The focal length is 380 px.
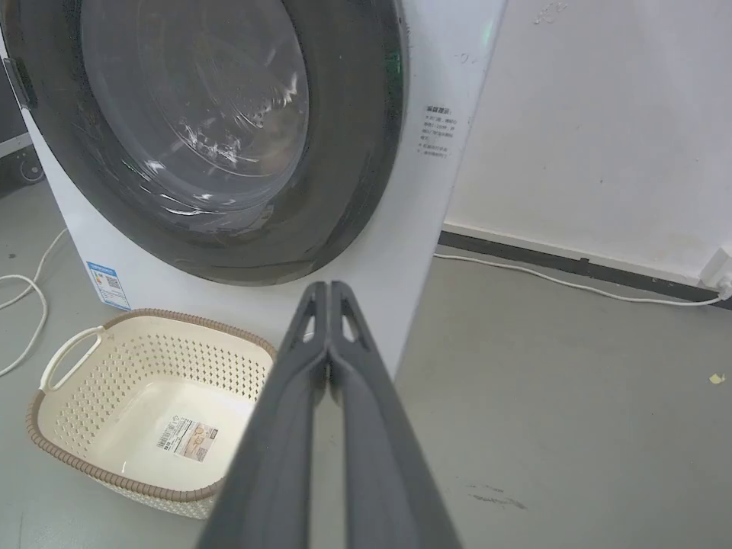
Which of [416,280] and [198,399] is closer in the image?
[416,280]

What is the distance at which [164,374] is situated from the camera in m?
0.617

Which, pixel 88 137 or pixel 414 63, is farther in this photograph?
pixel 88 137

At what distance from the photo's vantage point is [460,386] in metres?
0.720

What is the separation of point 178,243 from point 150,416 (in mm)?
307

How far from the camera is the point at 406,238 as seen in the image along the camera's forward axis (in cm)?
44.3

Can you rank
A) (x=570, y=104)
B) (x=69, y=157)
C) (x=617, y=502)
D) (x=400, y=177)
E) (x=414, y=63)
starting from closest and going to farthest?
(x=414, y=63)
(x=400, y=177)
(x=69, y=157)
(x=617, y=502)
(x=570, y=104)

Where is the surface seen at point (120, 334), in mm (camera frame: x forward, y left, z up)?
(544, 387, -95)

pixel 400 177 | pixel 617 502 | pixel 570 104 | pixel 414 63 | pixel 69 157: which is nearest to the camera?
pixel 414 63

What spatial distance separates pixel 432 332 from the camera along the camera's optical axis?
81.9cm

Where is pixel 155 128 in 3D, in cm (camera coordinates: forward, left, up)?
(47.9, 28.8, 20.2)

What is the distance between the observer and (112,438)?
1.761 ft

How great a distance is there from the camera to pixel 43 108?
0.417m

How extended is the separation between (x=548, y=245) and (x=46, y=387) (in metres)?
1.058

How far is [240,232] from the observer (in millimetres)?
450

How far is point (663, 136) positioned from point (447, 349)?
616 millimetres

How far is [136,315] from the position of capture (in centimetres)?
54.8

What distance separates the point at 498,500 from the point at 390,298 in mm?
351

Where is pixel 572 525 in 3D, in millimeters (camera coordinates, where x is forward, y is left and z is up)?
(559, -295, -361)

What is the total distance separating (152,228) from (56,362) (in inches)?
8.66

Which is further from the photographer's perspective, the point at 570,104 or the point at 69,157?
the point at 570,104

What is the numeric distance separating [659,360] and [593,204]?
0.359m

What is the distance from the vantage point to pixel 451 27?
1.028 ft
